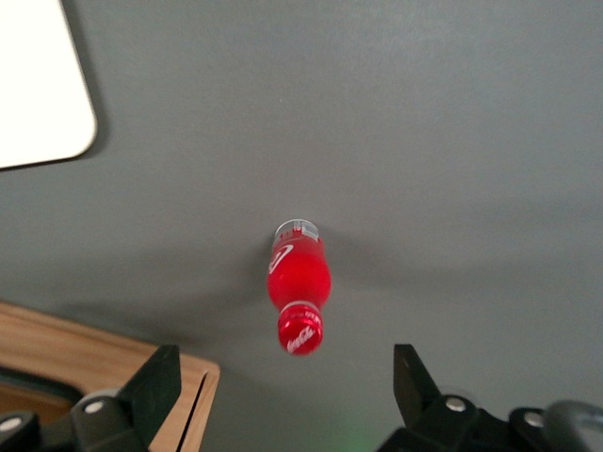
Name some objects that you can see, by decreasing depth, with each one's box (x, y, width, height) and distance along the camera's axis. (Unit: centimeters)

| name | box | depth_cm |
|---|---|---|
| white board | [0, 0, 97, 168] | 34.1 |
| red coca-cola bottle | [268, 219, 63, 136] | 26.4 |

